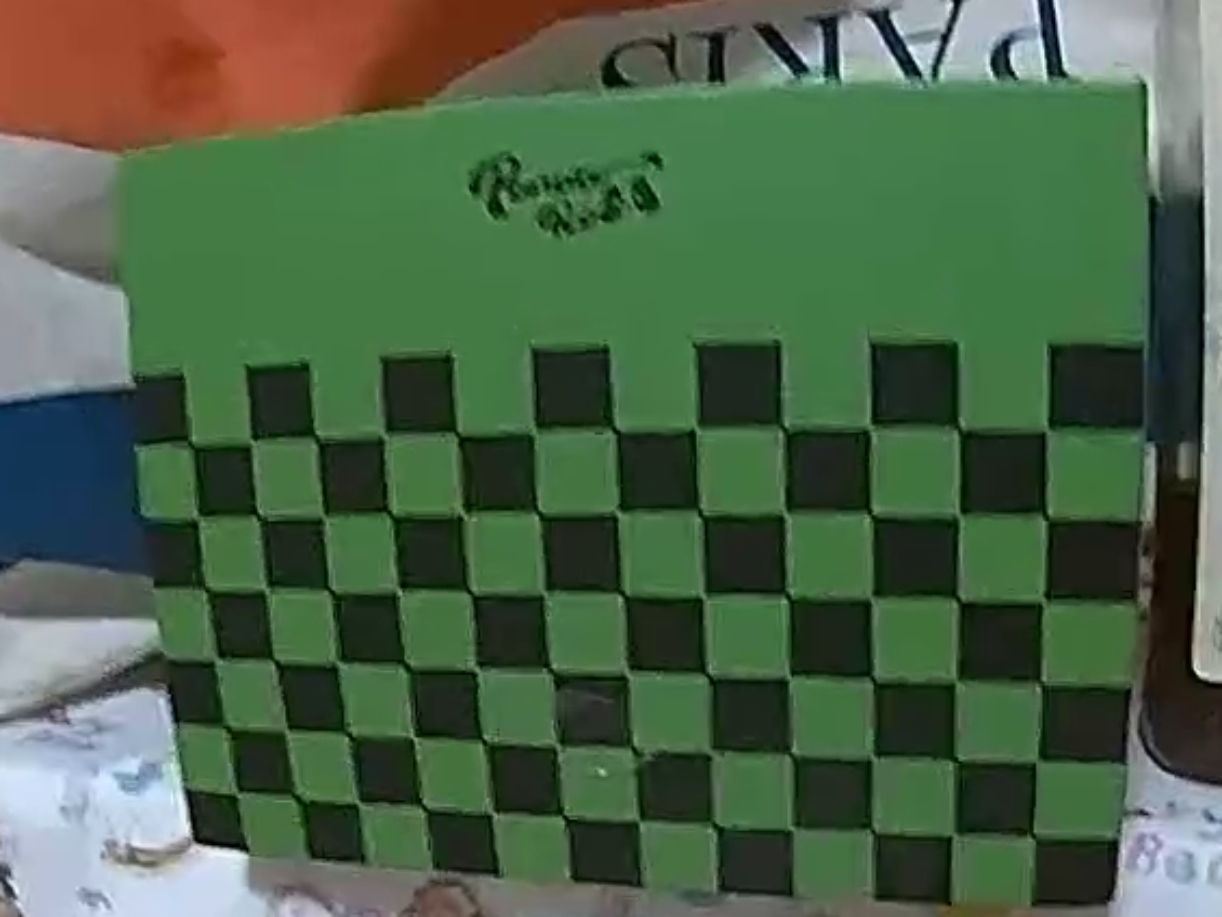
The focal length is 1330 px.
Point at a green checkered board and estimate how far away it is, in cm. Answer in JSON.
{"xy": [643, 481], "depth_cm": 20.6}
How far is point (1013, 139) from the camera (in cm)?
18.2
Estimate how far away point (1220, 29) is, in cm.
22.3
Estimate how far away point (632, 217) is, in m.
0.194
